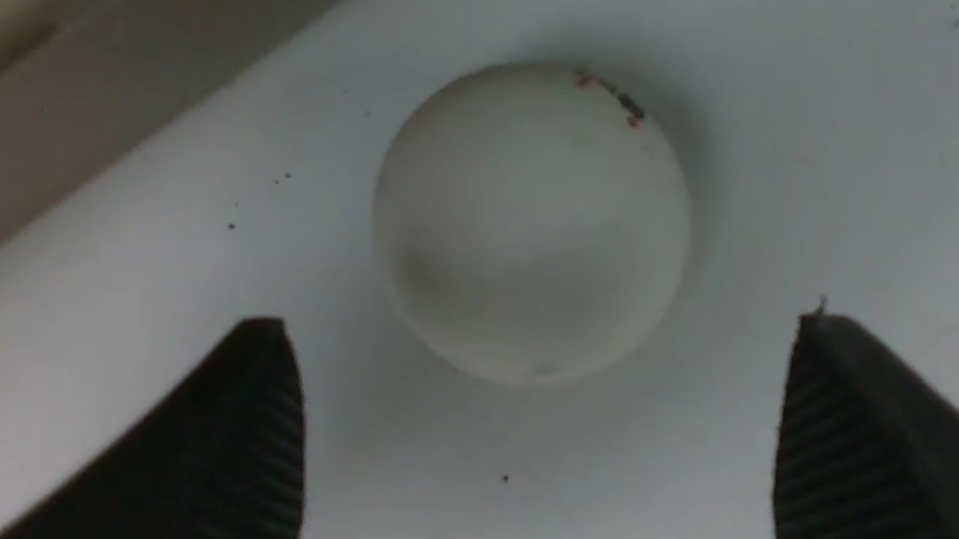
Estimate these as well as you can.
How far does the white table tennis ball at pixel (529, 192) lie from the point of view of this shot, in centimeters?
14.9 centimeters
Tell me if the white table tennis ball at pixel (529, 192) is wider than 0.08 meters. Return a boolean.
False
